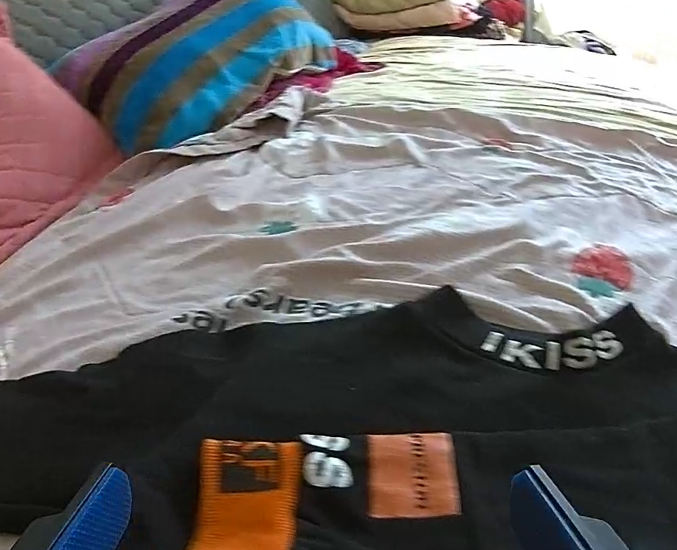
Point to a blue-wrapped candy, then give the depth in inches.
This photo doesn't show any blue-wrapped candy.
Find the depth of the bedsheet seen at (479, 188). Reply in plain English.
The bedsheet seen at (479, 188) appears at a camera distance of 18.5 in.
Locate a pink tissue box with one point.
I can't spot any pink tissue box.
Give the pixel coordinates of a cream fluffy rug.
I can't answer that: there isn't a cream fluffy rug in the photo.
